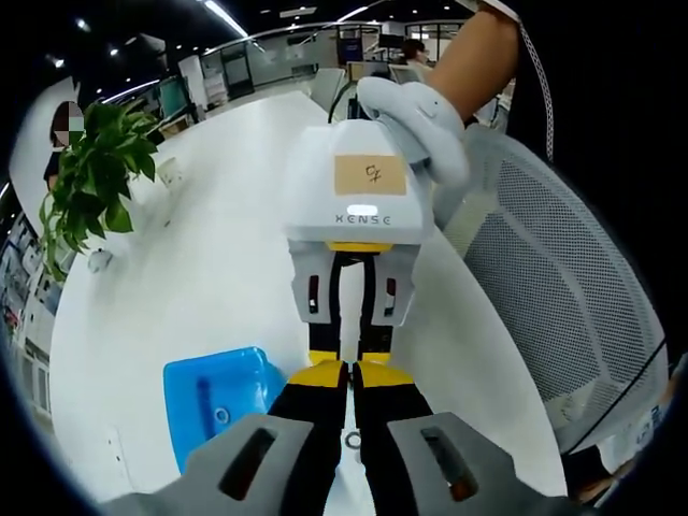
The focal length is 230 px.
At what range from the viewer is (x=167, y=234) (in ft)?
1.176

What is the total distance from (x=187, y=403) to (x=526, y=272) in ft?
1.407

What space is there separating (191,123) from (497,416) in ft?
6.393

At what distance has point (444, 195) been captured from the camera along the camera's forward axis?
309 millimetres

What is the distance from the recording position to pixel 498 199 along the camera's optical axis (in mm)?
254

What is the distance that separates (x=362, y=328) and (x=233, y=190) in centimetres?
41.1

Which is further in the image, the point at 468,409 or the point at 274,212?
the point at 274,212

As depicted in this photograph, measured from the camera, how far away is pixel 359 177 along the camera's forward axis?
0.251 ft

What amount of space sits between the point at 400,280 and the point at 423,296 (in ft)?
0.374

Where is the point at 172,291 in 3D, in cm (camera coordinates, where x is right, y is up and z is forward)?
(-27.2, -5.1, 27.2)

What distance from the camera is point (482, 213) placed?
0.943ft

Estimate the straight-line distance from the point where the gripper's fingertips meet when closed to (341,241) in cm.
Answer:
7.2

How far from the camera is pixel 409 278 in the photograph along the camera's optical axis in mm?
151

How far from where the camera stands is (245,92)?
422.6 cm

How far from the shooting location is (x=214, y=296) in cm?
26.6

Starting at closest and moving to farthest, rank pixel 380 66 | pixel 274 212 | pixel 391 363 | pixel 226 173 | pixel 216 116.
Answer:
pixel 391 363 < pixel 274 212 < pixel 226 173 < pixel 216 116 < pixel 380 66

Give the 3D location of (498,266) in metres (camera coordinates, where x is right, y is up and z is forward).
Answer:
(0.215, -0.010, 0.274)

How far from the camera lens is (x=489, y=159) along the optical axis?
0.241m

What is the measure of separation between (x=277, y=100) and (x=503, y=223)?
4.217 ft

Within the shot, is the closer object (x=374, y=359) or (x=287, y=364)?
(x=374, y=359)

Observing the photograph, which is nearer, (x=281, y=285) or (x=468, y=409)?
(x=468, y=409)

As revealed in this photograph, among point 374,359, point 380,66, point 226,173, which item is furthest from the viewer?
point 380,66

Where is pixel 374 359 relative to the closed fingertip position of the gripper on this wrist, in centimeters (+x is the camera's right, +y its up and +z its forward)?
(1.6, -1.7, 4.2)

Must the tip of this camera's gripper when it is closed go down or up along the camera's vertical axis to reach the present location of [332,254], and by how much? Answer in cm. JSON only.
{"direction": "up", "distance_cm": 6.1}

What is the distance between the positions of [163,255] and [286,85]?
6.093 meters

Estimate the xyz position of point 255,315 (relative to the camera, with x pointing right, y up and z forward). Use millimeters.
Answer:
(-110, -67, 248)

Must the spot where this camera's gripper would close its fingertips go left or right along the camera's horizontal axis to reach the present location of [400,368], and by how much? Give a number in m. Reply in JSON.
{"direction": "right", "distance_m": 0.048}
